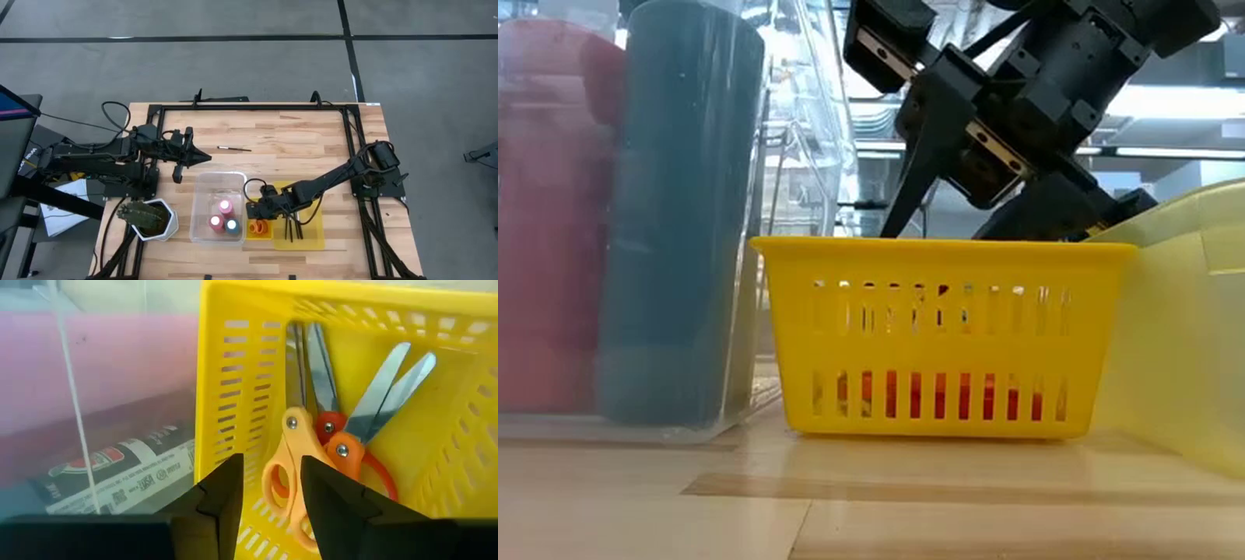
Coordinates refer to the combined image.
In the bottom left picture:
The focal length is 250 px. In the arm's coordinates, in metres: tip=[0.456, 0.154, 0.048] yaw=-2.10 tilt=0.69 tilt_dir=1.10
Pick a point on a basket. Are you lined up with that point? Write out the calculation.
Basket: at (232, 372)
Spot straight below the gripper: (302, 443)
Offset right in the picture ≈ -0.035 m
Offset up in the picture ≈ 0.033 m
Picture right, in the arm's axes = (cos(yaw), sin(yaw)) = (cos(-2.10), sin(-2.10)) = (-0.505, -0.863)
Picture up, in the arm's axes = (-sin(yaw), cos(yaw)) = (0.863, -0.505)
Move = offset right * picture right + offset up * picture up = -0.035 * (-0.505, -0.863) + 0.033 * (0.863, -0.505) = (0.046, 0.014) m
Goal = tip + move = (0.456, 0.154) + (0.046, 0.014) = (0.502, 0.168) m
Length of the move = sqrt(0.046^2 + 0.014^2) = 0.048 m
Lined up (within 0.02 m)? 0.048 >= 0.02, so no
